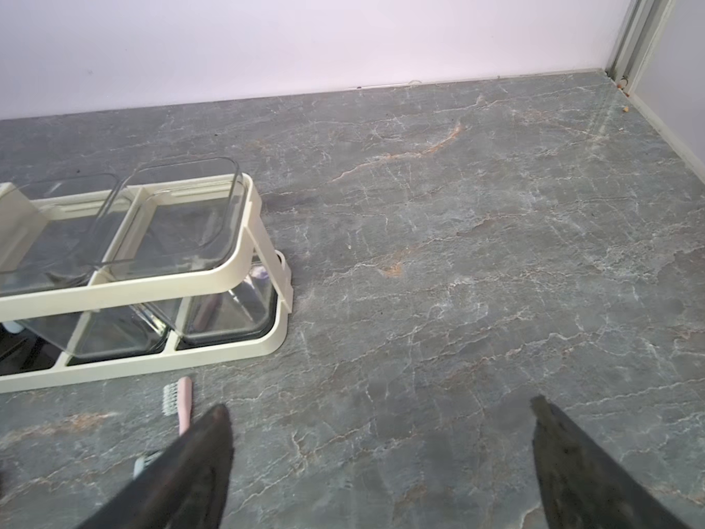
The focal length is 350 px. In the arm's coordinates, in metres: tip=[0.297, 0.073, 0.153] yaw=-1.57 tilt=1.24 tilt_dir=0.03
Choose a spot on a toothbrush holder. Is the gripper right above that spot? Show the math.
Toothbrush holder: at (95, 289)
Going straight down, the gripper lands at: (404, 513)
Error right in the picture ≈ -0.161 m
Error up in the picture ≈ 0.079 m
Picture right, in the arm's axes = (cos(yaw), sin(yaw)) = (cos(-1.57), sin(-1.57)) = (0.001, -1.000)
Picture up, in the arm's axes = (-sin(yaw), cos(yaw)) = (1.000, 0.001)
Move = error right × picture right + error up × picture up = -0.161 × (0.001, -1.000) + 0.079 × (1.000, 0.001) = (0.079, 0.161) m
Goal = tip + move = (0.297, 0.073) + (0.079, 0.161) = (0.376, 0.234) m
Length of the move = √(0.079² + 0.161²) = 0.179 m
Lined up (within 0.02 m)? 0.179 ≥ 0.02, so no
